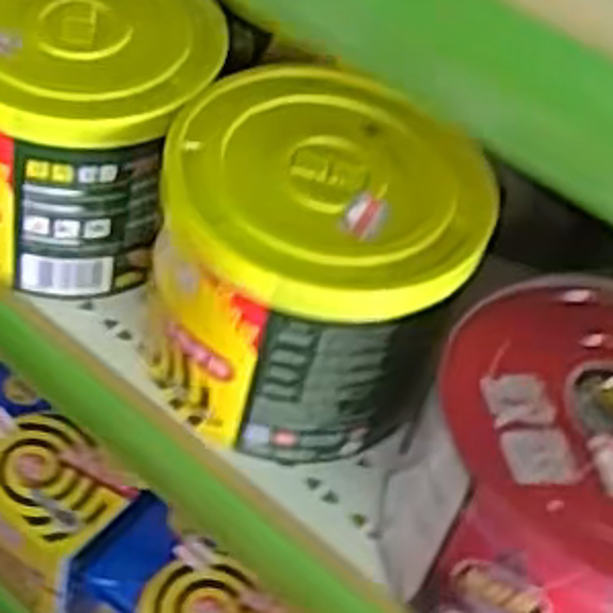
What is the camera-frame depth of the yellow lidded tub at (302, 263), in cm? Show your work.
Opposite edges: (307, 64), (307, 465)
Physical size across the line of sight ≈ 17.6 cm
Apparent size = 465 − 64 = 401 px
Focal length ≈ 1180 px
Depth = focal length × physical size ÷ apparent size = 1180 × 17.6 ÷ 401 = 51.8 cm
